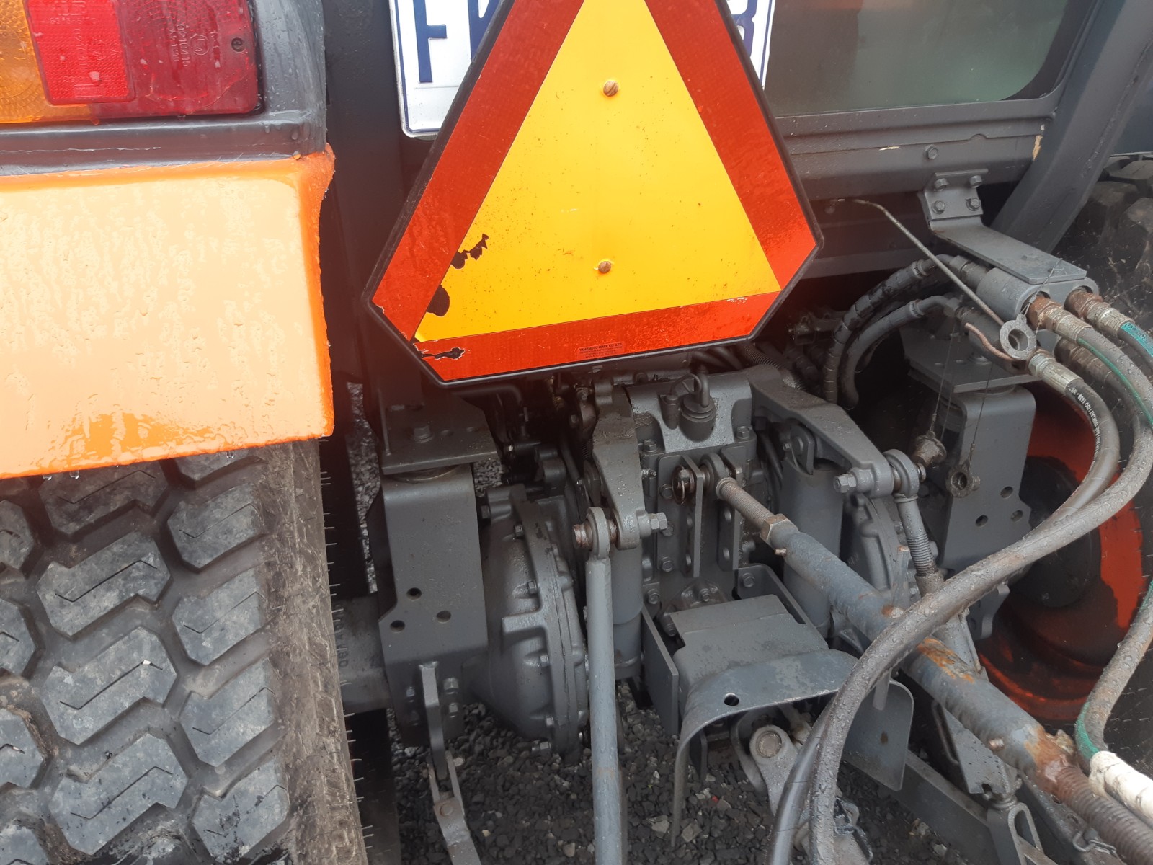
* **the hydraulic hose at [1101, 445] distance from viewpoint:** 949 mm
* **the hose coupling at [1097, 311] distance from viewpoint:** 1010 mm
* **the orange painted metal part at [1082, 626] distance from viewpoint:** 1330 mm
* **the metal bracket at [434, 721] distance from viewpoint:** 1171 mm
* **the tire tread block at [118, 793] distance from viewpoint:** 843 mm
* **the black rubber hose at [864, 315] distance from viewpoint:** 1269 mm
